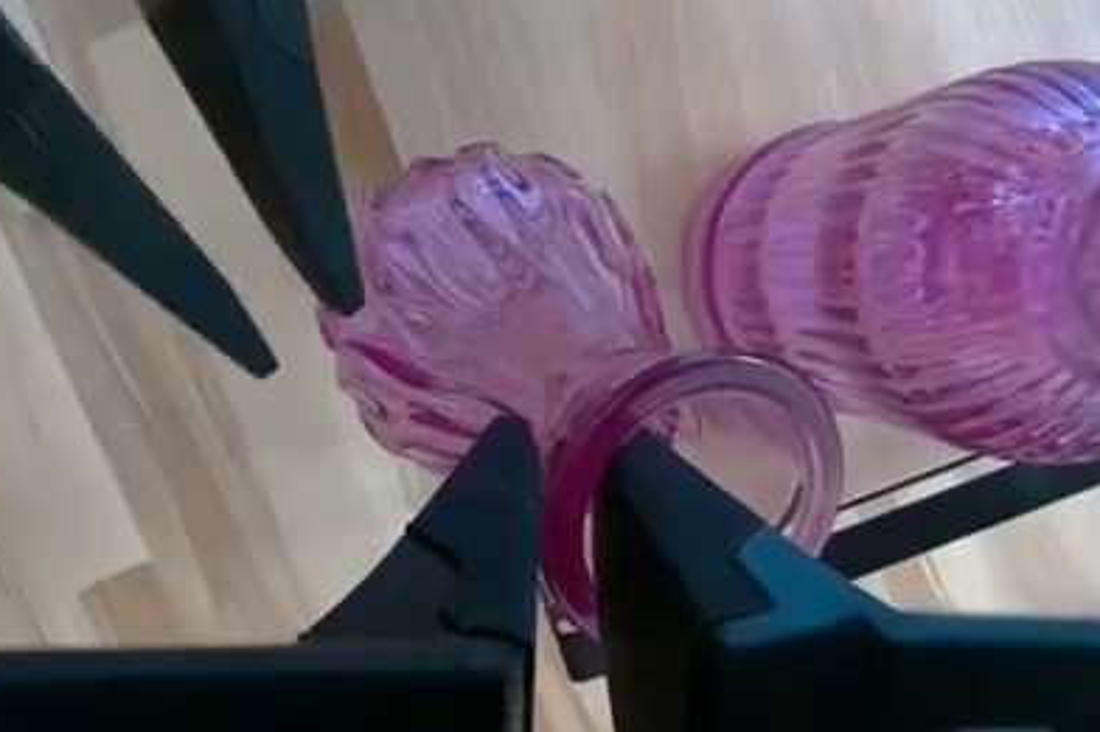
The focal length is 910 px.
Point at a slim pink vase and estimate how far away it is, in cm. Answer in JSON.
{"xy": [1031, 256], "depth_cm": 11.7}
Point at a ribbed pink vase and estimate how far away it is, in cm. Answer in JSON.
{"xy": [506, 323], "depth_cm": 12.8}
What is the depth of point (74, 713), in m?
0.035
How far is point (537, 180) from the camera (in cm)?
13.8
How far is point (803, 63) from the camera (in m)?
0.217
